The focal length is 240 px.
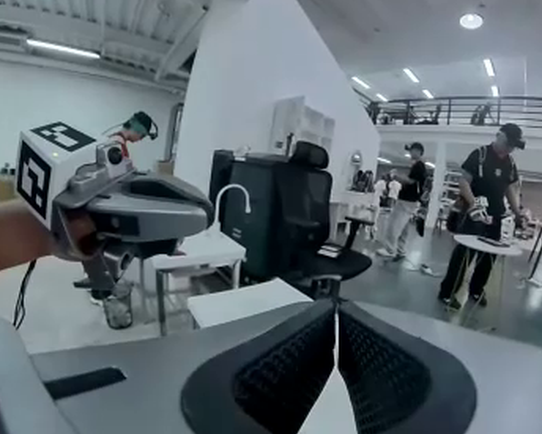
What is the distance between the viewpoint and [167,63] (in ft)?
10.458

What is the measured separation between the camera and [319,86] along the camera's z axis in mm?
3331

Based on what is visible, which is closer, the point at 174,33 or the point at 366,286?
the point at 366,286

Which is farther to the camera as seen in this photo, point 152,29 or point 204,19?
point 152,29

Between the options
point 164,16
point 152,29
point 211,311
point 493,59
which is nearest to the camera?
point 211,311

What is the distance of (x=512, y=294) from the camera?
1642 mm

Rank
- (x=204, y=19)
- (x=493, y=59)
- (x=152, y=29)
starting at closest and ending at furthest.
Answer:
(x=204, y=19) < (x=152, y=29) < (x=493, y=59)

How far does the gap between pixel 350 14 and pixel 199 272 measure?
6.807 m

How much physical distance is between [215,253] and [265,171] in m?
0.697

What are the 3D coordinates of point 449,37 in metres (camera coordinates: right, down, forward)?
(4.312, -4.585, 3.803)

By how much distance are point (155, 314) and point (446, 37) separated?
7728 mm

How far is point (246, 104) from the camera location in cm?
268.3

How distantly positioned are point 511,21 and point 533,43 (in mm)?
797

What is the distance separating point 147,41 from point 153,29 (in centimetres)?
32.3

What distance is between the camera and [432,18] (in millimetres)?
3564

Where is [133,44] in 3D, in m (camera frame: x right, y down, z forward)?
(-2.074, -2.250, 2.748)

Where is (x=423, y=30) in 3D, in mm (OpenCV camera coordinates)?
(3671, -4817, 4099)

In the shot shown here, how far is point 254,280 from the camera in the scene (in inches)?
72.21

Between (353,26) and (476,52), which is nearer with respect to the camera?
(476,52)

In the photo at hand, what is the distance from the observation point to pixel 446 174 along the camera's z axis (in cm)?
461.5

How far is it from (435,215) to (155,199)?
5.957 meters

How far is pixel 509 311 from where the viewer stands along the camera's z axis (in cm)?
138.0

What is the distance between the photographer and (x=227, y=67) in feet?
5.602
